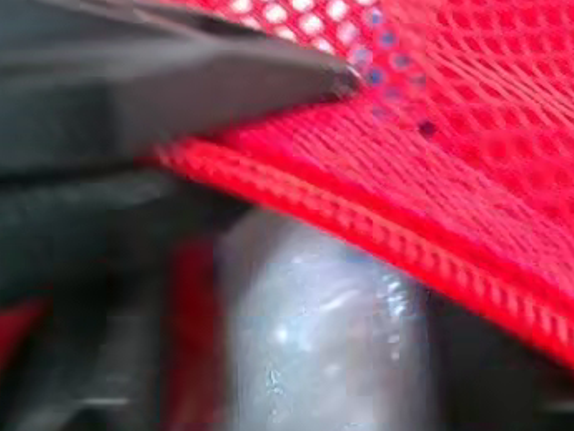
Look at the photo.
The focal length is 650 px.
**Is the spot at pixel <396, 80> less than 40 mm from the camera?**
No

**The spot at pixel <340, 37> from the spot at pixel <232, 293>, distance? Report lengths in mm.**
39

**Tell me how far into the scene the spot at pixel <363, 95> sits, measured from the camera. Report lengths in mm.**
83

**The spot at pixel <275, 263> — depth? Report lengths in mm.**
78

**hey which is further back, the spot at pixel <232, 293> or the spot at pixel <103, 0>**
spot at pixel <232, 293>

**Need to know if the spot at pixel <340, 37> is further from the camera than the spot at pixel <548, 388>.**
Yes

